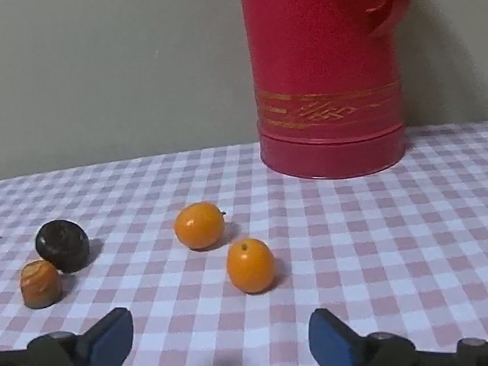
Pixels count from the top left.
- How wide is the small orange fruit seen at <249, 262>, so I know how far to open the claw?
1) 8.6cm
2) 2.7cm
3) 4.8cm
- 2) 2.7cm
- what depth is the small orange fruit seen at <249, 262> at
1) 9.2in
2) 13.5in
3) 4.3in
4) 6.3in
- 1) 9.2in
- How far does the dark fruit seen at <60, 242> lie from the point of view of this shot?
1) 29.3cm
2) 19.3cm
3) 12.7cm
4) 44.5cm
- 1) 29.3cm
